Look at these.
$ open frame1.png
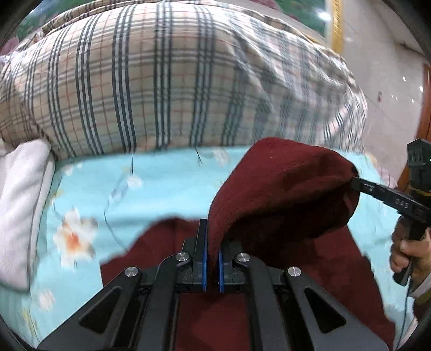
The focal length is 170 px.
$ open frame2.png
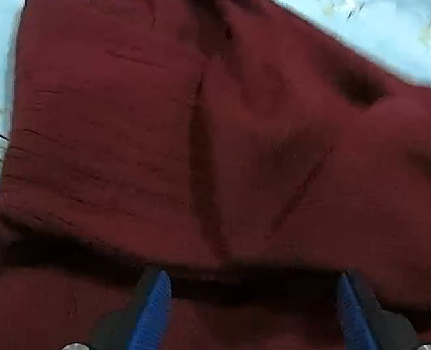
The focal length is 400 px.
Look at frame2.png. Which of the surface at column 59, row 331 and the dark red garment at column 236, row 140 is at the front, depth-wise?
surface at column 59, row 331
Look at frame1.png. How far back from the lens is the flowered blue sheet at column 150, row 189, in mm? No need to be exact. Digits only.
293
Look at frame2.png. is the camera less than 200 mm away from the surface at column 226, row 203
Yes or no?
Yes
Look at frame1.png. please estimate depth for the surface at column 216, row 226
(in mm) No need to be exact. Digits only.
91
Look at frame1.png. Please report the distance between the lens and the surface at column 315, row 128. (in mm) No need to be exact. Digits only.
433
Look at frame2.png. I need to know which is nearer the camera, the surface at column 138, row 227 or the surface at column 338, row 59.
surface at column 138, row 227
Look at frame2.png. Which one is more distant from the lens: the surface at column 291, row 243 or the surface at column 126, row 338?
surface at column 291, row 243
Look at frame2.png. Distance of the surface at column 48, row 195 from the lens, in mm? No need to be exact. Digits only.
140
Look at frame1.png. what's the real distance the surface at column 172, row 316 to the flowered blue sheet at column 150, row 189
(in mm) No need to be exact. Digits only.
270
